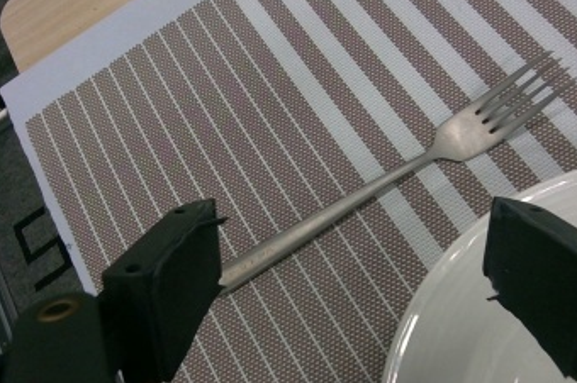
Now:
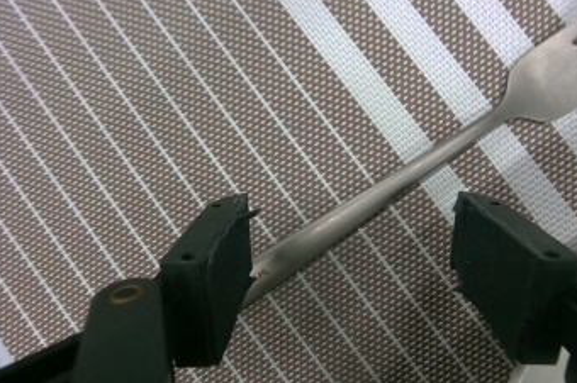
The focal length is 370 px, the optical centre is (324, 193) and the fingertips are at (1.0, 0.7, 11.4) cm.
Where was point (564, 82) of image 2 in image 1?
[471, 137]
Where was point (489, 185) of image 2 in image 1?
[423, 201]
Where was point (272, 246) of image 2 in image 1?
[256, 243]
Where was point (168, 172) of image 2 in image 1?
[193, 190]
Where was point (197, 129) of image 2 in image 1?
[216, 164]
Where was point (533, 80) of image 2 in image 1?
[451, 135]
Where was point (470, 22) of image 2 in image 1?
[413, 100]
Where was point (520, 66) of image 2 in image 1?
[443, 127]
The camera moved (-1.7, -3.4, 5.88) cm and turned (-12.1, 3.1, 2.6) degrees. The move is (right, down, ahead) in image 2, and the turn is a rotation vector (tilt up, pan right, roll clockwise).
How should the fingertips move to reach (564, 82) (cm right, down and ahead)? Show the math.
Same point in image 1: (471, 137)
Lens distortion: small
Corrected for the turn = (471, 137) rotated by (12.1, -3.1, -2.6) degrees = (451, 49)
Parallax in x = 451 - 564 = -113 px
Pixels from centre = 451 - 324 = 127 px
Depth = (focal length · move right - pixels from centre · move ahead) / parallax = (370 · (-1.7) - 127 · 5.88) / (-113) = (-629 - 746.76) / (-113) = -1375.76 / (-113) = 12.2 cm
Right of the camera = (x - centre x) · depth / focal length = (564 - 324) · 12.2 / 370 = 7.9 cm
Down from the camera = (y - centre y) · depth / focal length = (82 - 193) · 12.2 / 370 = -3.7 cm
From the fingertips = (right, down, depth) - fingertips = (7.9, -3.7, 12.2) - (1.0, 0.7, 11.4) = (6.9, -4.4, 0.8) cm
Would the fingertips close on that exact spot? no
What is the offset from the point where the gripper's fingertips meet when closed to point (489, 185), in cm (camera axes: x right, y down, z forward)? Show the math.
Same point in image 1: (423, 201)
Lens distortion: small
Corrected for the turn = (423, 201) rotated by (12.1, -3.1, -2.6) degrees = (402, 118)
Parallax in x = 402 - 489 = -87 px
Pixels from centre = 402 - 324 = 78 px
Depth = (focal length · move right - pixels from centre · move ahead) / parallax = (370 · (-1.7) - 78 · 5.88) / (-87) = (-629 - 458.64) / (-87) = -1087.64 / (-87) = 12.5 cm
Right of the camera = (x - centre x) · depth / focal length = (489 - 324) · 12.5 / 370 = 5.6 cm
Down from the camera = (y - centre y) · depth / focal length = (185 - 193) · 12.5 / 370 = -0.3 cm
From the fingertips = (right, down, depth) - fingertips = (5.6, -0.3, 12.5) - (1.0, 0.7, 11.4) = (4.6, -1.0, 1.1) cm
Would the fingertips close on that exact spot? maybe
